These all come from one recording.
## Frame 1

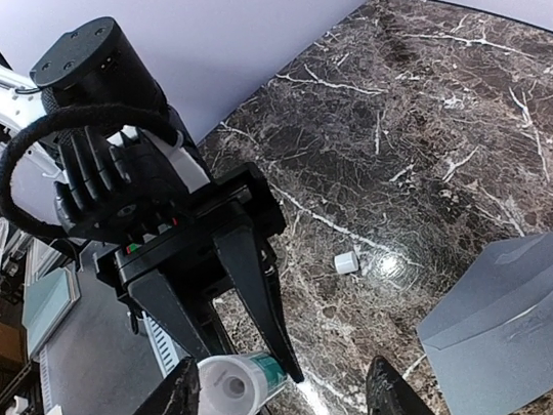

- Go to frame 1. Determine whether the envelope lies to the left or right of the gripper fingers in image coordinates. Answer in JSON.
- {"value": "right"}
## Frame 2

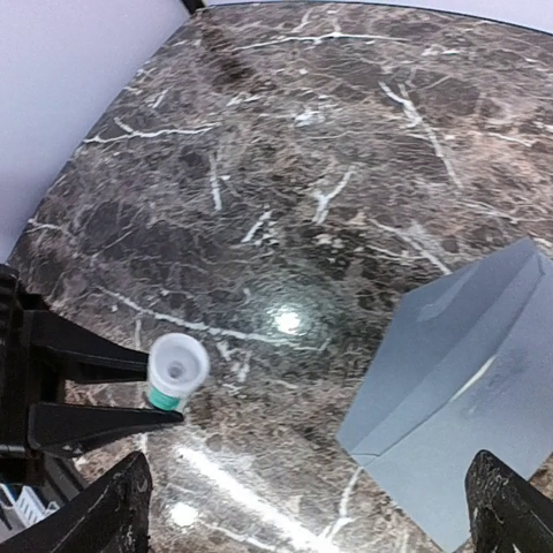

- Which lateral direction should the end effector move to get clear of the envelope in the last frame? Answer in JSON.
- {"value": "left"}
